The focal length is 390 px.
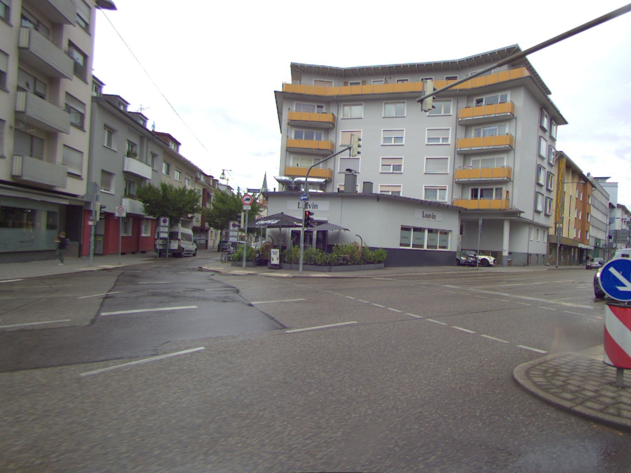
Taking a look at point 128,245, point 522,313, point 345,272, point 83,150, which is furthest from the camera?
point 128,245

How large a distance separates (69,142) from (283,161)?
21537 millimetres

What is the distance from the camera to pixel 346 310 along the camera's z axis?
853cm

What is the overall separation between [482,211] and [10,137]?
3443cm

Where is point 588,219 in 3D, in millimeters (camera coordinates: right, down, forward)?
(47186, -2814, 64466)

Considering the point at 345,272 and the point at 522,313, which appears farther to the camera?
the point at 345,272

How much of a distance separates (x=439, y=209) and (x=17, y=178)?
79.0ft

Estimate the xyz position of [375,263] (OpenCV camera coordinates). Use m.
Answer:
(3.60, 1.55, 22.93)

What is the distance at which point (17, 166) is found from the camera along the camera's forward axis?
18.8 metres

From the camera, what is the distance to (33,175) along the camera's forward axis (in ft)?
64.4

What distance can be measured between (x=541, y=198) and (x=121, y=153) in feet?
132

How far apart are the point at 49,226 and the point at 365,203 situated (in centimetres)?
1817

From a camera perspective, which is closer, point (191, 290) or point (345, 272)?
point (191, 290)

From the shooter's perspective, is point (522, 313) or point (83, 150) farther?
point (83, 150)

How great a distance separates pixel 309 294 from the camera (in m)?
10.9

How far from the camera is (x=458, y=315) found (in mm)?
8131

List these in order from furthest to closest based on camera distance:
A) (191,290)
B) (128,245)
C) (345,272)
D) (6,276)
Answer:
1. (128,245)
2. (345,272)
3. (6,276)
4. (191,290)

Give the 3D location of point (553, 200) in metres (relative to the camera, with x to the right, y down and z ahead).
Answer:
(27.97, -4.08, 44.13)

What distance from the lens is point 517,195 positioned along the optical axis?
34300 mm

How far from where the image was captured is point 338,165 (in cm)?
4150

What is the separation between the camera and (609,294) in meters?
3.86

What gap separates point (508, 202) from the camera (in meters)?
34.2

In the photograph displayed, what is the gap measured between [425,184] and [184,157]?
2668 cm
